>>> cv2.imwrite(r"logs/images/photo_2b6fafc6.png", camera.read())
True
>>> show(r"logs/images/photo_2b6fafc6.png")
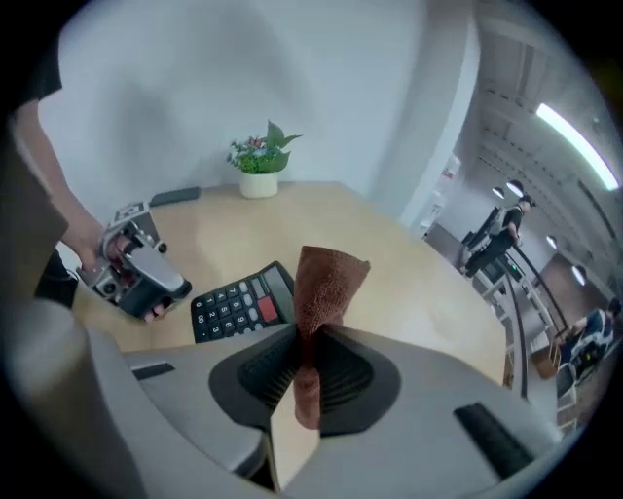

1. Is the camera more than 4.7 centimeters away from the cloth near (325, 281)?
yes
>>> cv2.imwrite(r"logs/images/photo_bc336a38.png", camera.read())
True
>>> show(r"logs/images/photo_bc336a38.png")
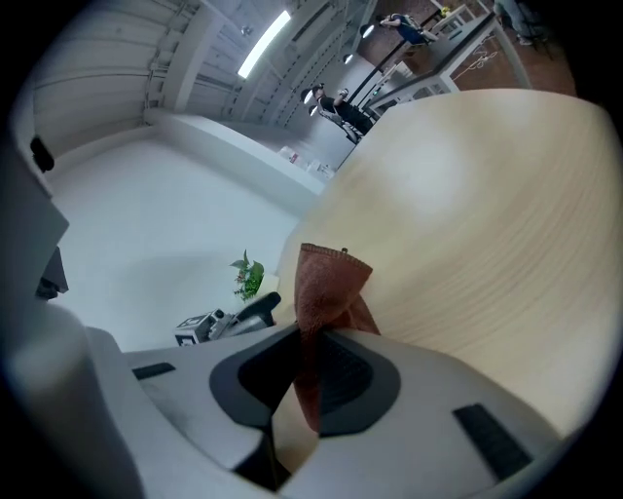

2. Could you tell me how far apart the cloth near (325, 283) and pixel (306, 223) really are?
Between the cloth near (325, 283) and pixel (306, 223), the distance is 65.9 centimeters.
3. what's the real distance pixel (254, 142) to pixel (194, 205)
The estimated distance from pixel (194, 205) to pixel (254, 142) is 112.7 centimeters.
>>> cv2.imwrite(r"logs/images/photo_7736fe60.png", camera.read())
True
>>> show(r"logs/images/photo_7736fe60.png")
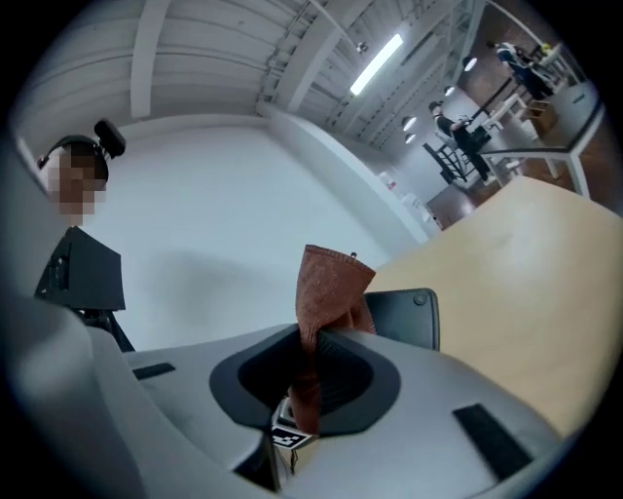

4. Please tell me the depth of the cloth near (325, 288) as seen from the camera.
The z-distance from the camera to the cloth near (325, 288) is 10.1 centimeters.
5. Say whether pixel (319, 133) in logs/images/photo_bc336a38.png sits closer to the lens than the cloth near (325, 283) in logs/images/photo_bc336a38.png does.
no
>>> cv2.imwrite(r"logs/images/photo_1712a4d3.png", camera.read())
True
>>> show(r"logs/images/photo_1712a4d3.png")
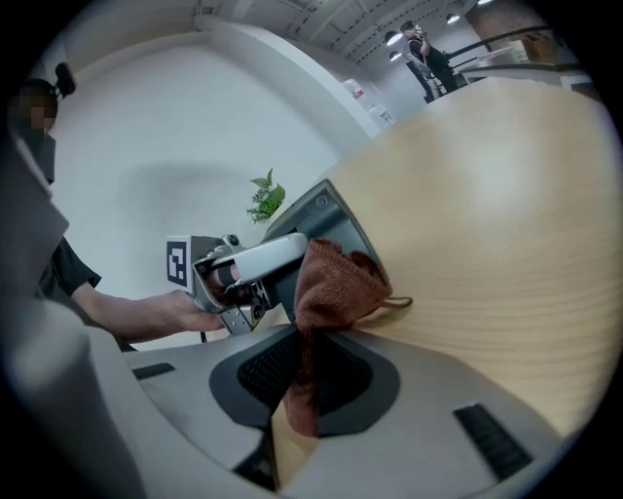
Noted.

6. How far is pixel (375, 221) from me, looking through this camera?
Relative to the camera, pixel (375, 221) sits at a depth of 19.2 centimeters.
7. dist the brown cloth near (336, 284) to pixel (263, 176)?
In the real scene, the brown cloth near (336, 284) and pixel (263, 176) are separated by 74.1 centimeters, point to point.
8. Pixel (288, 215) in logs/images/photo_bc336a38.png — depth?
Relative to the camera, pixel (288, 215) in logs/images/photo_bc336a38.png sits at a depth of 130.3 centimeters.
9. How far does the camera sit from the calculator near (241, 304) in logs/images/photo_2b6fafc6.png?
The image puts the calculator near (241, 304) in logs/images/photo_2b6fafc6.png at a depth of 17.1 centimeters.
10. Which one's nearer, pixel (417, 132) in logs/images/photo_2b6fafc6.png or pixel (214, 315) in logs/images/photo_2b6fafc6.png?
In the depth comparison of pixel (417, 132) in logs/images/photo_2b6fafc6.png and pixel (214, 315) in logs/images/photo_2b6fafc6.png, the closer one is pixel (214, 315) in logs/images/photo_2b6fafc6.png.
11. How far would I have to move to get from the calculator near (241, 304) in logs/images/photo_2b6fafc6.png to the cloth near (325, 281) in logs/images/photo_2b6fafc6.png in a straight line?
The distance of the calculator near (241, 304) in logs/images/photo_2b6fafc6.png from the cloth near (325, 281) in logs/images/photo_2b6fafc6.png is about 13.6 centimeters.
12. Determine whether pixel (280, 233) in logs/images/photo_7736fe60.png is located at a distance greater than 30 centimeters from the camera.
yes
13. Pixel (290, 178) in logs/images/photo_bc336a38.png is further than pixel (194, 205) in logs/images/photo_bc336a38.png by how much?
The difference in camera distance, pixel (290, 178) in logs/images/photo_bc336a38.png minus pixel (194, 205) in logs/images/photo_bc336a38.png, is 47.9 centimeters.
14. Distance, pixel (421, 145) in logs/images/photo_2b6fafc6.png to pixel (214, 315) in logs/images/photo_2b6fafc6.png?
The straight-line distance between pixel (421, 145) in logs/images/photo_2b6fafc6.png and pixel (214, 315) in logs/images/photo_2b6fafc6.png is 125.4 centimeters.
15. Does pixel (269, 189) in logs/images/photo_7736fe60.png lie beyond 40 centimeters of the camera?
yes
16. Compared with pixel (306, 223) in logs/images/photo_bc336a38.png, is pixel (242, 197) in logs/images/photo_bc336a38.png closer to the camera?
no
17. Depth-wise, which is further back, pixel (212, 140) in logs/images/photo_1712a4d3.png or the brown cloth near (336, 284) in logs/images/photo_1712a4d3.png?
Measured from the camera, the farther of pixel (212, 140) in logs/images/photo_1712a4d3.png and the brown cloth near (336, 284) in logs/images/photo_1712a4d3.png is pixel (212, 140) in logs/images/photo_1712a4d3.png.
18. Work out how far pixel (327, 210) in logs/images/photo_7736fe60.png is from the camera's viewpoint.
Pixel (327, 210) in logs/images/photo_7736fe60.png is at a depth of 110.7 centimeters.
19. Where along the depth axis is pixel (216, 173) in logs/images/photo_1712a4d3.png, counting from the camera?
Measured from the camera, pixel (216, 173) in logs/images/photo_1712a4d3.png is 54.6 centimeters away.
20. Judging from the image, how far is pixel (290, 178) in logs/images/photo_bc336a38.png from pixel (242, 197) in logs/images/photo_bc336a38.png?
A string stretched from pixel (290, 178) in logs/images/photo_bc336a38.png to pixel (242, 197) in logs/images/photo_bc336a38.png would measure 45.4 centimeters.
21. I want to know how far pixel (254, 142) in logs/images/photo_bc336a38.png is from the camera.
From the lens, pixel (254, 142) in logs/images/photo_bc336a38.png is about 140.2 centimeters away.
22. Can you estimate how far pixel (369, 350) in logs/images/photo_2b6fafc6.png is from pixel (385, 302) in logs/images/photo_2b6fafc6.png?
From pixel (385, 302) in logs/images/photo_2b6fafc6.png to pixel (369, 350) in logs/images/photo_2b6fafc6.png it is 22.0 centimeters.
